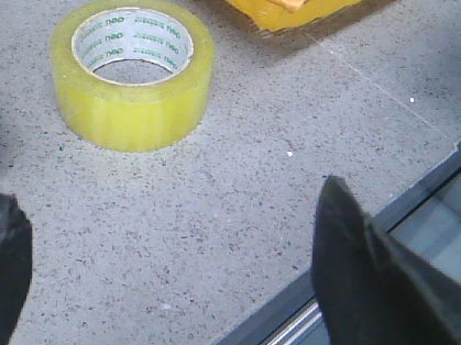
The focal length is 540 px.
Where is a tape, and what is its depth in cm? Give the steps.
Position in the image: (124, 117)
Edge pixels: (54, 74), (210, 74)
Apparent size = 210 - 54 = 156 px
Actual size ≈ 10.1 cm
Depth = focal length * actual size / apparent size = 540 * 10.1 / 156 = 35.0 cm
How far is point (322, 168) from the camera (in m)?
0.365
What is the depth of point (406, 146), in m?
0.385
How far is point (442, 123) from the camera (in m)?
0.403
